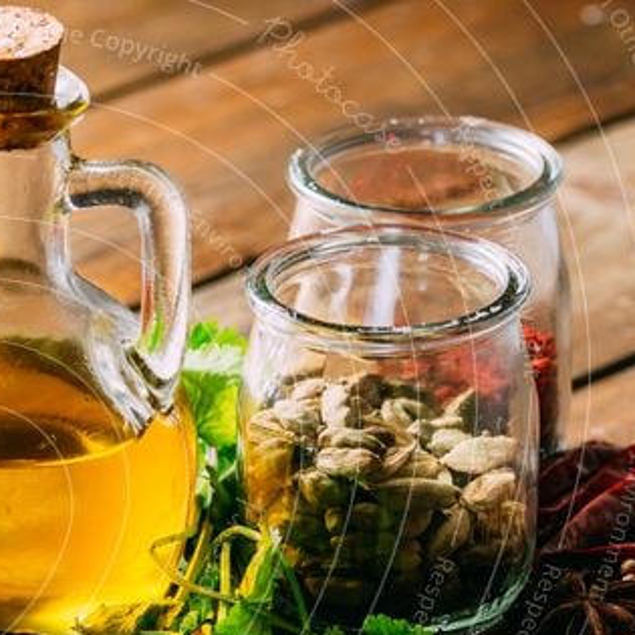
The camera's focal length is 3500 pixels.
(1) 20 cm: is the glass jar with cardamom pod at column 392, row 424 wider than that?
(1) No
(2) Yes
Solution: (1) No
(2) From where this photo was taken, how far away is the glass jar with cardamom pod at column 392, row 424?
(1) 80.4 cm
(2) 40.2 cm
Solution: (1) 80.4 cm
